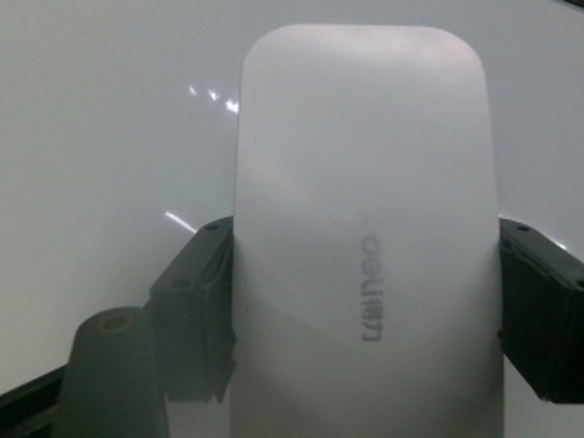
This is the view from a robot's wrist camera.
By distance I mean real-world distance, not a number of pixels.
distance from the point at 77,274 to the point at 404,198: 13.8 centimetres
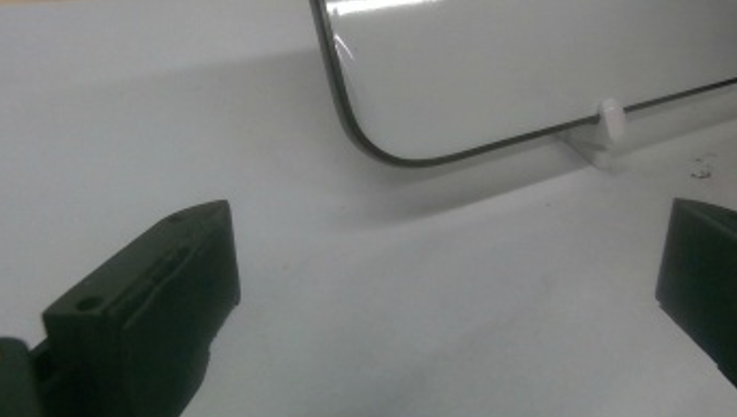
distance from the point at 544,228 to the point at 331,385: 11.6 centimetres
